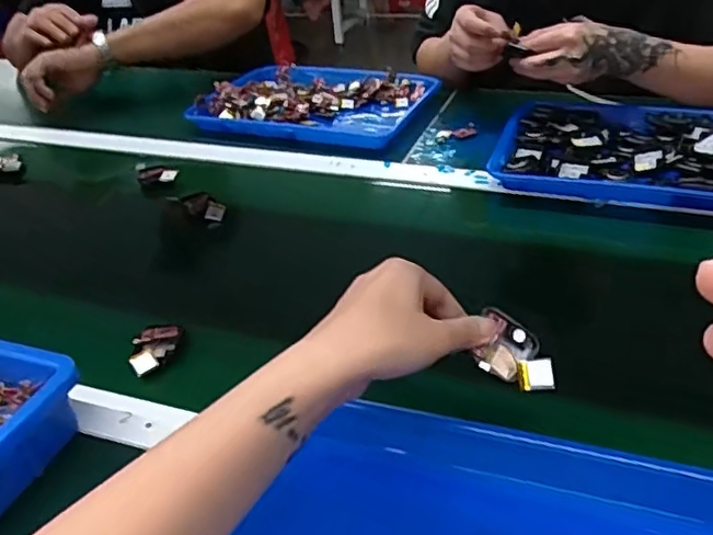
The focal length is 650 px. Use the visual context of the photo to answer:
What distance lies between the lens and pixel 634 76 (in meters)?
0.820

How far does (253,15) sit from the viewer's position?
44.51 inches

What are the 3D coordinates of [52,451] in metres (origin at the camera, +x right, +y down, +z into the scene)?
(-0.211, 0.128, 0.464)

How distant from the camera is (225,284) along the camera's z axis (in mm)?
1526

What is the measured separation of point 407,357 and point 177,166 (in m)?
1.056

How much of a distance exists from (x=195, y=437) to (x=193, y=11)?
37.28 inches

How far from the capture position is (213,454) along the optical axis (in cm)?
28.3

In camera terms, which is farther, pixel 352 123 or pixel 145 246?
pixel 145 246

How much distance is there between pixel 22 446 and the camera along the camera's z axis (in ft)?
1.425

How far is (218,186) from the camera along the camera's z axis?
1.426 m

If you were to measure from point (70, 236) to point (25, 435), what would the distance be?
0.954m

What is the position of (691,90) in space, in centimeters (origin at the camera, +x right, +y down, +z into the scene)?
(43.2, -22.8, 82.3)

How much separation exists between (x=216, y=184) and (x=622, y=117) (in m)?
0.870

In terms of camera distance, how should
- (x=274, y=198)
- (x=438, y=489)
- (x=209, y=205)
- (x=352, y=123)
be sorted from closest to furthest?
(x=438, y=489) < (x=209, y=205) < (x=352, y=123) < (x=274, y=198)

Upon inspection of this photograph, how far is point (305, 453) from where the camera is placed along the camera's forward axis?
386 millimetres

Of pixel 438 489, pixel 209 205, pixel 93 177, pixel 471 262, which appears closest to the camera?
pixel 438 489

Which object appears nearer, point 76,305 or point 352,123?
point 352,123

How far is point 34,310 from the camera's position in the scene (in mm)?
1341

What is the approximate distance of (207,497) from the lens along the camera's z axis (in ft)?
0.937

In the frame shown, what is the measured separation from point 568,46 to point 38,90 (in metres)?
0.800

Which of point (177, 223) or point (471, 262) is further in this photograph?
point (177, 223)

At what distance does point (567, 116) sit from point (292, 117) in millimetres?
390

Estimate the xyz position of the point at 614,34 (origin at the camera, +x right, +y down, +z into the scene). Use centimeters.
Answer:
(31.7, -28.5, 78.6)
